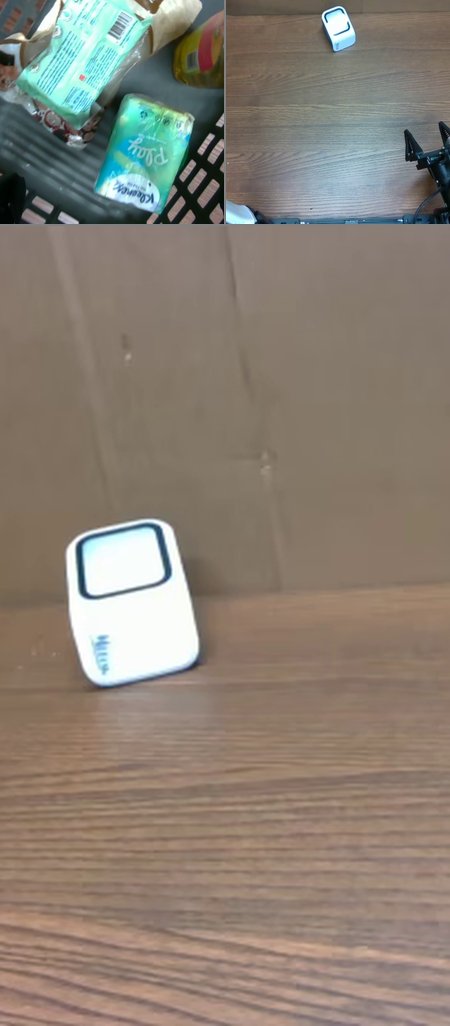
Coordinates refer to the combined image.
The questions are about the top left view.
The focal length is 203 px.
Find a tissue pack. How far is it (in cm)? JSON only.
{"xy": [145, 152], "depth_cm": 12.5}
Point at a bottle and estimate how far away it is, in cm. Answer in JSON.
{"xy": [222, 46], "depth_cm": 12.8}
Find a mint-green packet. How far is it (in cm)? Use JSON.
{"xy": [86, 59], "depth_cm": 19.0}
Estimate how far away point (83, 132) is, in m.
0.231
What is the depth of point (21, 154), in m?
0.254
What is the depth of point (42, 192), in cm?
24.8
